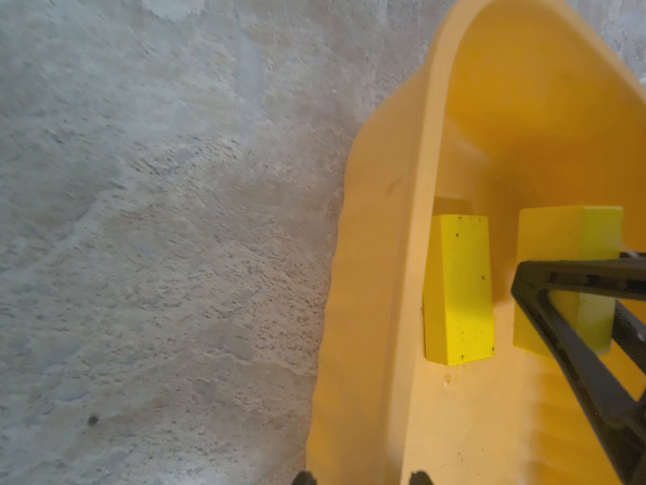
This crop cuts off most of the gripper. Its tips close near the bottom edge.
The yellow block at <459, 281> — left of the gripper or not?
No.
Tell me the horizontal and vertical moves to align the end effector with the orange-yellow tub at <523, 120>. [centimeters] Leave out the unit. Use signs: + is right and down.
7.4, -7.4
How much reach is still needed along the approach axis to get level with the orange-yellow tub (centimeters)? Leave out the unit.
11.8
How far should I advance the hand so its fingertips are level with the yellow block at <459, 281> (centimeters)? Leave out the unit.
7.3
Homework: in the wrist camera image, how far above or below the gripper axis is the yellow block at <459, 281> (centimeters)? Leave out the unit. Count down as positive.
-1.9
